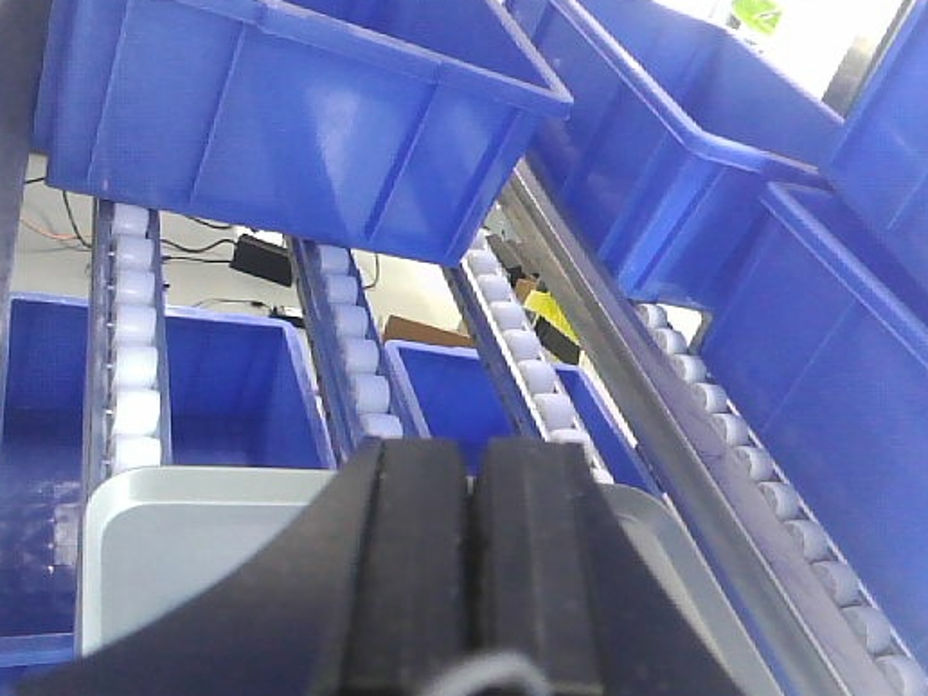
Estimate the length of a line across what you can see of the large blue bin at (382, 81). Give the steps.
Real span ≈ 33.1 cm
Endpoints: (51, 23), (563, 113)
Span in pixels = √((563 - 51)² + (113 - 23)²) = 520 px
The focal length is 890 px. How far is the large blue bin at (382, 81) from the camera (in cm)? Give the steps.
Distance = focal length · real span / span in pixels = 890 · 33.1 / 520 = 56.7 cm
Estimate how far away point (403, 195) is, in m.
0.672
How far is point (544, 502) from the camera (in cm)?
10.0
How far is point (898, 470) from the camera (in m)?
0.600
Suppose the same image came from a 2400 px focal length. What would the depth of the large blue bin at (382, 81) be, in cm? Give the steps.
Distance = focal length · real span / span in pixels = 2400 · 33.1 / 520 = 152.8 cm
